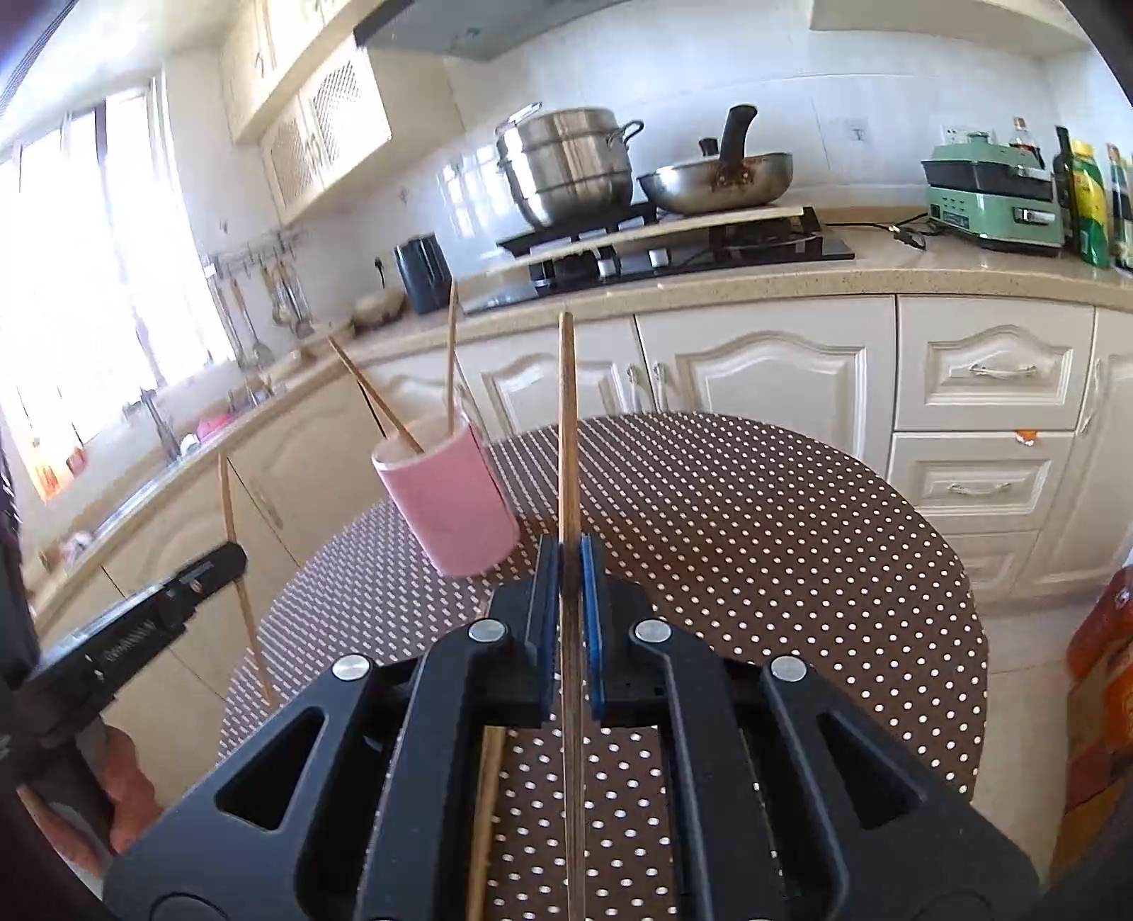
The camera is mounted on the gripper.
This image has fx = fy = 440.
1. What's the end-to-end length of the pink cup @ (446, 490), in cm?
~13.4 centimetres
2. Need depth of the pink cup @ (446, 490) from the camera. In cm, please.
~29.5 centimetres
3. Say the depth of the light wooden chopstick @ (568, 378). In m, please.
~0.183 metres
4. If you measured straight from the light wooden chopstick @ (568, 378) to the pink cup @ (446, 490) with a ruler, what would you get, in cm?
~15.4 centimetres
